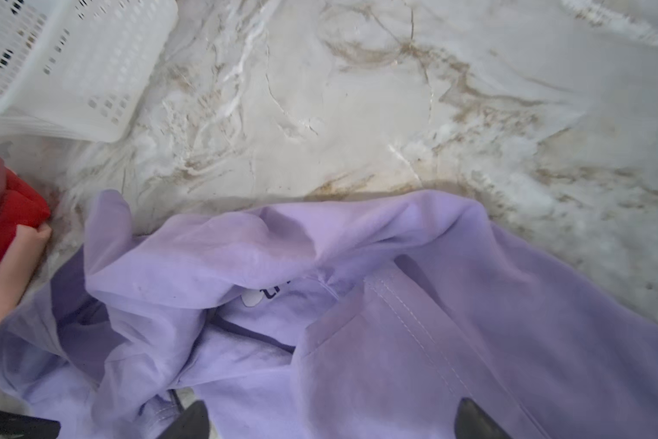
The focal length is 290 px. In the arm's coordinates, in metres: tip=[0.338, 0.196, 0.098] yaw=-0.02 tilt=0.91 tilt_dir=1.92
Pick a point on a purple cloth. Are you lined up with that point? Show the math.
Purple cloth: pixel (317, 430)
Where the gripper would land if lowered vertically: (381, 396)
Gap right in the picture ≈ -0.033 m
Gap up in the picture ≈ -0.016 m
Picture right, in the arm's axes = (cos(yaw), sin(yaw)) = (cos(-0.02), sin(-0.02)) = (1.000, -0.020)
Picture up, in the arm's axes = (-sin(yaw), cos(yaw)) = (0.020, 1.000)
Move = gap right * picture right + gap up * picture up = -0.033 * (1.000, -0.020) + (-0.016) * (0.020, 1.000) = (-0.033, -0.015) m
Target = tip + move = (0.338, 0.196) + (-0.033, -0.015) = (0.305, 0.181) m
Distance to move = sqrt((-0.033)^2 + (-0.015)^2) = 0.036 m
Lined up (within 0.02 m)? 0.036 >= 0.02, so no
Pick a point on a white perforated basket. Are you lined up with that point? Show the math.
White perforated basket: pixel (46, 65)
Where the gripper would land if lowered vertically: (381, 396)
Gap right in the picture ≈ -0.263 m
Gap up in the picture ≈ 0.248 m
Picture right, in the arm's axes = (cos(yaw), sin(yaw)) = (cos(-0.02), sin(-0.02)) = (1.000, -0.020)
Picture up, in the arm's axes = (-sin(yaw), cos(yaw)) = (0.020, 1.000)
Move = gap right * picture right + gap up * picture up = -0.263 * (1.000, -0.020) + 0.248 * (0.020, 1.000) = (-0.258, 0.253) m
Target = tip + move = (0.338, 0.196) + (-0.258, 0.253) = (0.080, 0.449) m
Distance to move = sqrt((-0.258)^2 + 0.253^2) = 0.361 m
Lined up (within 0.02 m)? 0.361 >= 0.02, so no
